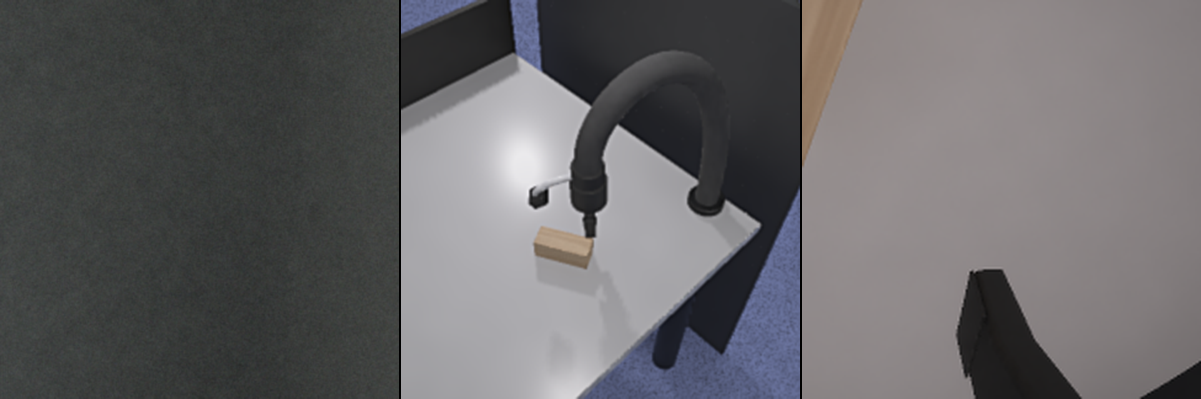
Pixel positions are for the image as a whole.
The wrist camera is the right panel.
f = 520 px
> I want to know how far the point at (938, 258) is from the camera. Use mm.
231 millimeters.
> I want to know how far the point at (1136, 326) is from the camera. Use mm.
317 millimeters.
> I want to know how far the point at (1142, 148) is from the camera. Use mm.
226 millimeters.
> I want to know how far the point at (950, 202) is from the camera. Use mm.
213 millimeters.
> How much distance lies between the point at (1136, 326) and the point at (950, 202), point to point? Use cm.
16.9 centimeters.
